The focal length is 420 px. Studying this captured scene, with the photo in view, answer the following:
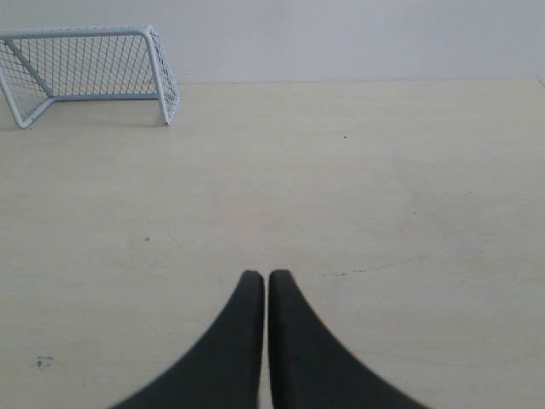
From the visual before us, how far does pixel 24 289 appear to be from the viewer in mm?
348

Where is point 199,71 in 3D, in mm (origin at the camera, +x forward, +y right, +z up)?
(683, -119, 218)

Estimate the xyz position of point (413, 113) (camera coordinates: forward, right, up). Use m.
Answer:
(0.584, 0.195, 0.127)

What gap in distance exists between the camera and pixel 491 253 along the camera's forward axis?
367 millimetres

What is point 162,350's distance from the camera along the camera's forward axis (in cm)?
30.1

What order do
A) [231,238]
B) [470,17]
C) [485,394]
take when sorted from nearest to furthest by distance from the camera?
[485,394] < [231,238] < [470,17]

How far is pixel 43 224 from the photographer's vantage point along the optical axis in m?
0.414

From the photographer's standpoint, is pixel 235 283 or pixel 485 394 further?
pixel 235 283

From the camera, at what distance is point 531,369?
28.3 cm

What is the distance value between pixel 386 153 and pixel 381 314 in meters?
0.238

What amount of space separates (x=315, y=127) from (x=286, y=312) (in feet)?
1.595

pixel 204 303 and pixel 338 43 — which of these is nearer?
pixel 204 303

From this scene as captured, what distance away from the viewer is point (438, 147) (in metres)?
0.509

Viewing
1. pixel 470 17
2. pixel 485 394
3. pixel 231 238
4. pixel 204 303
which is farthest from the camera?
pixel 470 17

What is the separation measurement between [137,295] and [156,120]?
318mm

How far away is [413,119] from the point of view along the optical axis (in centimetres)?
57.0

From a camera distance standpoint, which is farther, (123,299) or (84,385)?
(123,299)

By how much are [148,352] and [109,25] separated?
536 millimetres

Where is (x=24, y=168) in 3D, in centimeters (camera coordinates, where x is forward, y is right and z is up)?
(49.5, -29.0, 4.2)

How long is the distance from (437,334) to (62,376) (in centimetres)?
25.8

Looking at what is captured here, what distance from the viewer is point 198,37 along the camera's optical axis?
64.8 centimetres

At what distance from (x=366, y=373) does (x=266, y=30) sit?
2.091ft

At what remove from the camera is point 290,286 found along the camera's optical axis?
0.340ft
